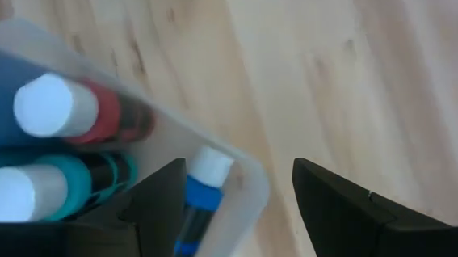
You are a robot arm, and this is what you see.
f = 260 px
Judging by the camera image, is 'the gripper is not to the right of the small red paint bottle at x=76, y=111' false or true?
false
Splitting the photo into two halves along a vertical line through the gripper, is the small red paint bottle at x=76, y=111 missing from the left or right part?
right
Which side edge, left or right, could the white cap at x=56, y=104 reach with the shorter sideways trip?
left
